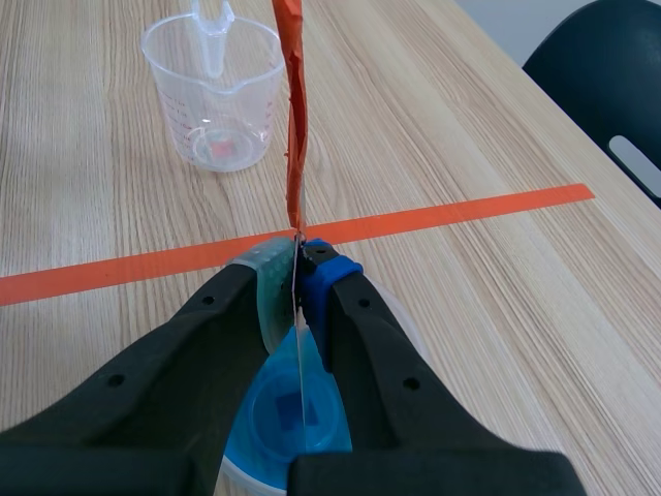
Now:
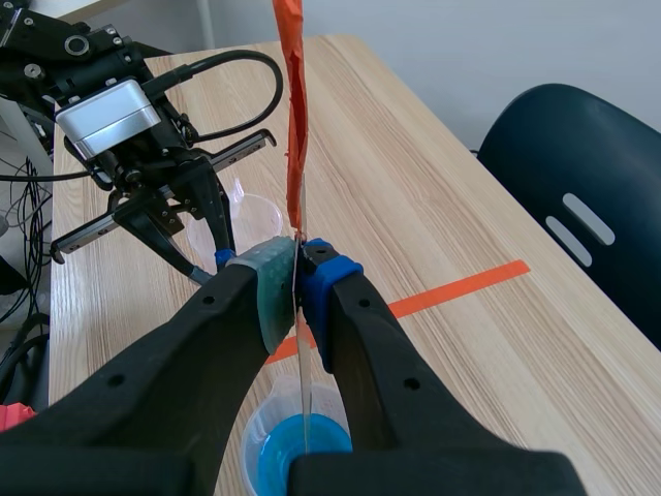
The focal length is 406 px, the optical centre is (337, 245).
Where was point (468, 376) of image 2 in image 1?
[524, 310]
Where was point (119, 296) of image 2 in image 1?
[31, 147]
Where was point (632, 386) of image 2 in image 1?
out of view
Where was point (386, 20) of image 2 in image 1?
out of view
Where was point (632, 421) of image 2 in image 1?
out of view
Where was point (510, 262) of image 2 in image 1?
[570, 185]
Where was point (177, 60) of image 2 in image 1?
out of view
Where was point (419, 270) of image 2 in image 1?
[458, 176]
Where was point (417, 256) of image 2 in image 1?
[455, 160]
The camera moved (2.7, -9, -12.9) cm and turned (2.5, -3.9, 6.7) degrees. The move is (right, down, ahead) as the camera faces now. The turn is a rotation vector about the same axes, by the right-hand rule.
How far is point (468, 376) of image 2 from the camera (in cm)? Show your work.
In image 1: (524, 310)
Lens distortion: small
Without the rotation = (524, 310) rotated by (-2.5, 3.9, -6.7) degrees = (568, 306)
Disparity in x = 568 - 468 = 100 px
Pixels from centre = 568 - 337 = 231 px
Depth = (focal length * move right - pixels from centre * move ahead) / disparity = (406 * 2.7 - 231 * (-12.9)) / 100 = (1096.2 - (-2979.9)) / 100 = 4076.1 / 100 = 40.8 cm
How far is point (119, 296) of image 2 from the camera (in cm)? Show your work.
In image 1: (31, 147)
Lens distortion: small
Without the rotation = (31, 147) rotated by (-2.5, 3.9, -6.7) degrees = (67, 202)
Disparity in y = 202 - 296 = -94 px
Pixels from centre = 202 - 245 = -43 px
Depth = (focal length * move down - pixels from centre * move ahead) / disparity = (406 * (-9) - (-43) * (-12.9)) / (-94) = (-3654 - 554.7) / (-94) = -4208.7 / (-94) = 44.8 cm
